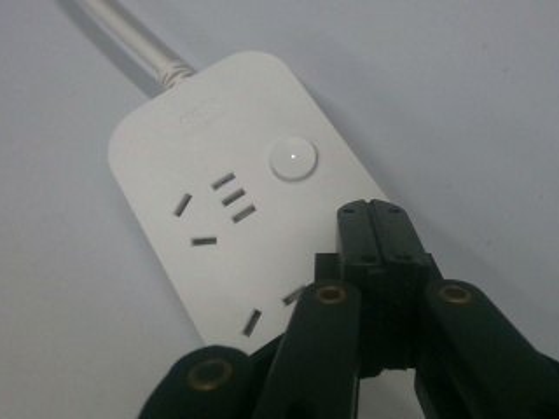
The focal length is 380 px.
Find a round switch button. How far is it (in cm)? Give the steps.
Position in the image: (294, 159)
Opposite edges: (269, 158), (317, 158)
Size in the image = 317 - 269 = 48 px
True size: about 1.5 cm
Depth = focal length * true size / size in the image = 380 * 1.5 / 48 = 11.9 cm
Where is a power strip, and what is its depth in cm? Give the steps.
Position in the image: (182, 164)
Opposite edges: (127, 197), (311, 97)
Size in the image = sqrt((311 - 127)^2 + (197 - 97)^2) = 209 px
True size: about 6.6 cm
Depth = focal length * true size / size in the image = 380 * 6.6 / 209 = 12.0 cm
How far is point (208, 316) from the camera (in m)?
0.11
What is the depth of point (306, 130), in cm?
12.1
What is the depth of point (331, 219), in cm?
11.3
